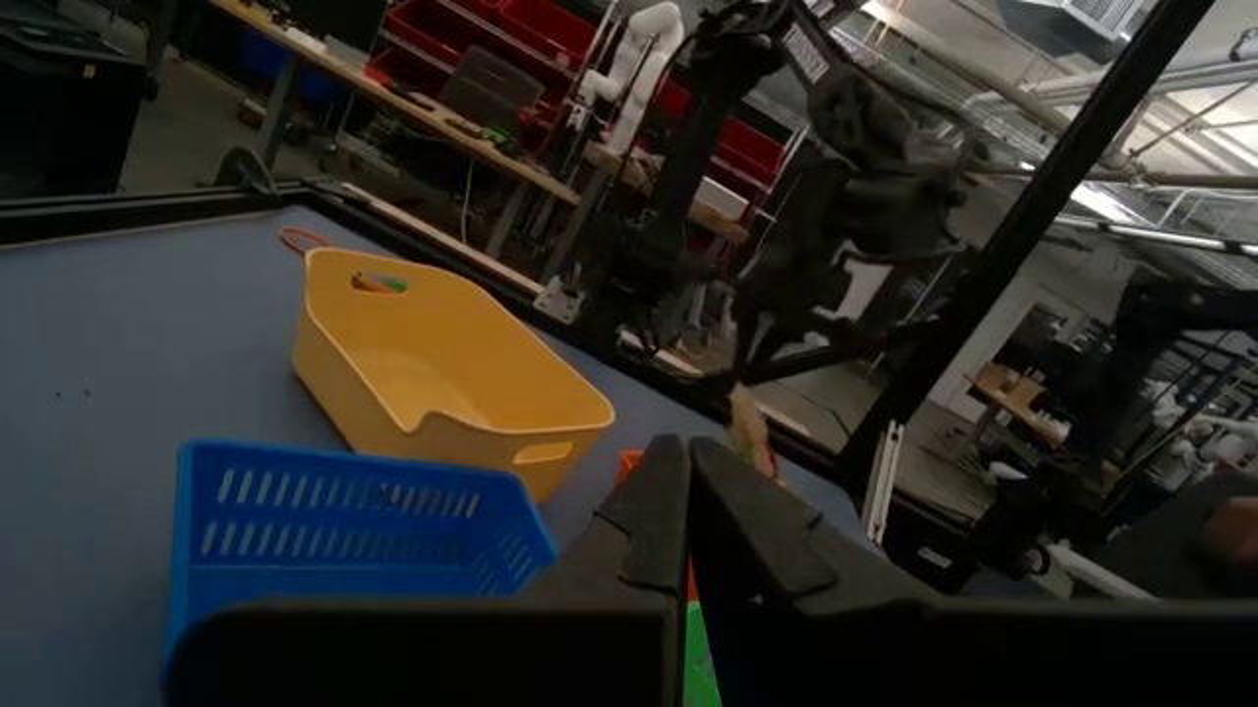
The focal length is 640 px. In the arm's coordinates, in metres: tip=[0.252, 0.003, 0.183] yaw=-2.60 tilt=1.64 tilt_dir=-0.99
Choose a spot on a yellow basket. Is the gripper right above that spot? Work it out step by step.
Yellow basket: at (439, 383)
Spot straight below the gripper: below the image
Error right in the image ~ -0.092 m
Error up in the image ~ 0.382 m
Image right, in the arm's axes = (cos(yaw), sin(yaw)) = (cos(-2.60), sin(-2.60)) = (-0.857, -0.516)
Image up, in the arm's axes = (-sin(yaw), cos(yaw)) = (0.516, -0.857)
Move = error right * image right + error up * image up = -0.092 * (-0.857, -0.516) + 0.382 * (0.516, -0.857) = (0.276, -0.280) m
Target = tip + move = (0.252, 0.003) + (0.276, -0.280) = (0.528, -0.277) m
Distance to move = sqrt(0.276**2 + (-0.280)**2) = 0.393 m
Lined up (within 0.02 m)? 0.393 >= 0.02, so no
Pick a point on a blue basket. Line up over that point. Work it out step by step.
Blue basket: at (307, 523)
Spot straight below the gripper: below the image
Error right in the image ~ -0.090 m
Error up in the image ~ 0.160 m
Image right, in the arm's axes = (cos(yaw), sin(yaw)) = (cos(-2.60), sin(-2.60)) = (-0.857, -0.516)
Image up, in the arm's axes = (-sin(yaw), cos(yaw)) = (0.516, -0.857)
Move = error right * image right + error up * image up = -0.090 * (-0.857, -0.516) + 0.160 * (0.516, -0.857) = (0.160, -0.091) m
Target = tip + move = (0.252, 0.003) + (0.160, -0.091) = (0.412, -0.088) m
Distance to move = sqrt(0.160**2 + (-0.091)**2) = 0.184 m
Lined up before moving (within 0.02 m)? 0.184 >= 0.02, so no
